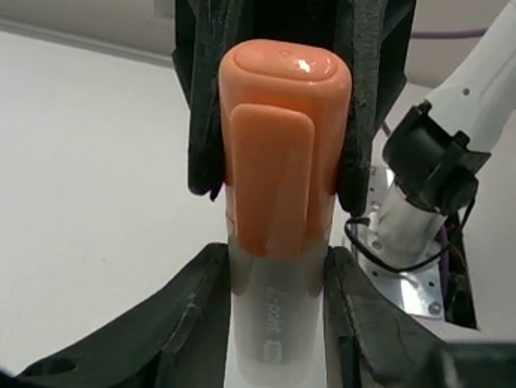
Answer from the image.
Determine whether the orange cap seen at (285, 91) is wider than 0.9 centimetres. Return JSON. -> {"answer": true}
depth of the orange cap seen at (285, 91)
I need it in cm. Return JSON. -> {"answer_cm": 10}
